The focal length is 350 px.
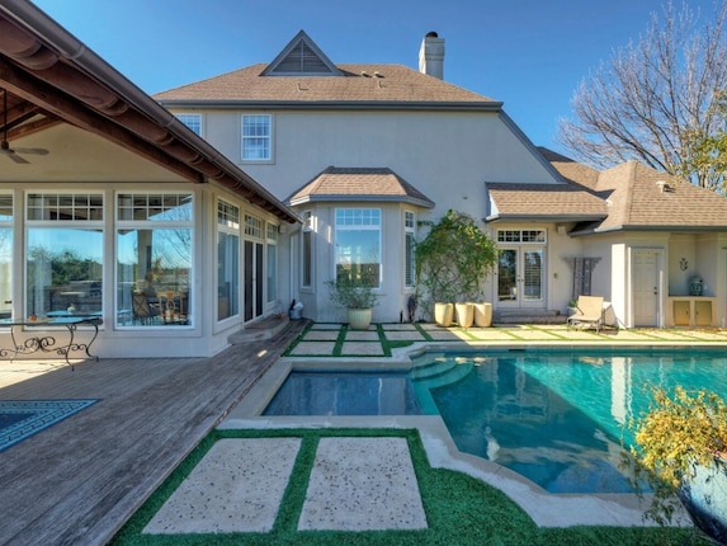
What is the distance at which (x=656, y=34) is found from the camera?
54.0ft

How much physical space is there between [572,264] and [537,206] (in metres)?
2.60

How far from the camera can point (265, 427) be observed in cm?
399

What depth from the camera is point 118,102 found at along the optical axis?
343 centimetres

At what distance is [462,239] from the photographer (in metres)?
12.1

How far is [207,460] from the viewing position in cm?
331

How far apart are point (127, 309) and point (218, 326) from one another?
5.46ft

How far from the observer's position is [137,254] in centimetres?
675

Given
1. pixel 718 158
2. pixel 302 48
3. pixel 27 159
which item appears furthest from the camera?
pixel 302 48

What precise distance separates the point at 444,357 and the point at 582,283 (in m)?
7.20

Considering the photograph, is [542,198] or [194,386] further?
[542,198]

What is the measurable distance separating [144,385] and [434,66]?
15.7 meters

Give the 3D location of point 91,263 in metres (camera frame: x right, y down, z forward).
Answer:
(-5.15, -0.18, 6.73)

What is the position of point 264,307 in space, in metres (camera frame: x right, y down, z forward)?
(-2.93, 1.03, 10.52)

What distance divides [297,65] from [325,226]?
7.53m

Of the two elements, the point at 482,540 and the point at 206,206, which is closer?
the point at 482,540

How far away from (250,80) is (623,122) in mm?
18554

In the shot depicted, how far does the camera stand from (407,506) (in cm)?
266

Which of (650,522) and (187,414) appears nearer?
(650,522)

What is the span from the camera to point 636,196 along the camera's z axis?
36.8 ft

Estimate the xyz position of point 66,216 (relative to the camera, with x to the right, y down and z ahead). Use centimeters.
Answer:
(-562, -107, 672)

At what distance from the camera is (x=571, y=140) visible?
2051 cm

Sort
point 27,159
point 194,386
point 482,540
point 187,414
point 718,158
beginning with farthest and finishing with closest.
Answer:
point 718,158 > point 27,159 > point 194,386 > point 187,414 > point 482,540
